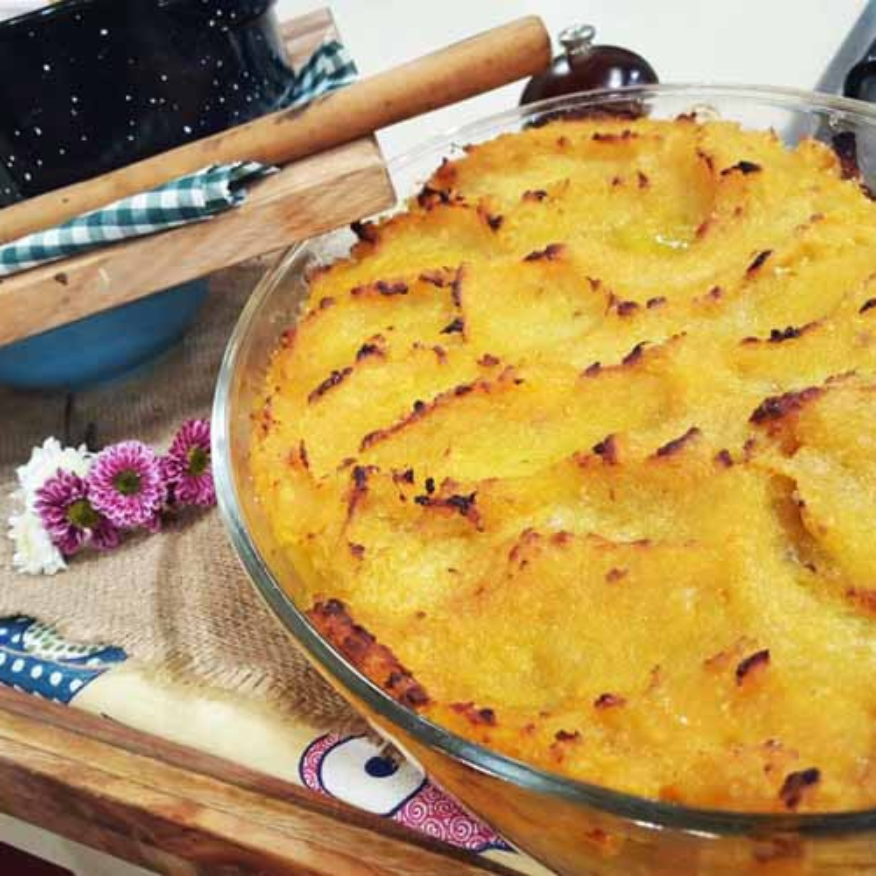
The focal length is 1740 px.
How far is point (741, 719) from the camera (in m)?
0.550
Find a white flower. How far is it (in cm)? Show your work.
Position in the image: (49, 466)
Edges: (14, 493), (84, 445)
Apparent size = sqrt((84 - 14)**2 + (493 - 445)**2) = 85 px
True size ~ 3.9 cm
Depth = focal length * true size / apparent size = 1740 * 3.9 / 85 = 79.8 cm
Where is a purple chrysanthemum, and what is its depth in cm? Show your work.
Position in the image: (190, 465)
Edges: (190, 421), (191, 503)
Apparent size = sqrt((191 - 190)**2 + (503 - 421)**2) = 82 px
True size ~ 3.7 cm
Depth = focal length * true size / apparent size = 1740 * 3.7 / 82 = 78.5 cm
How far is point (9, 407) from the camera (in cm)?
88.7
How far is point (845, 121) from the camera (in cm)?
76.4
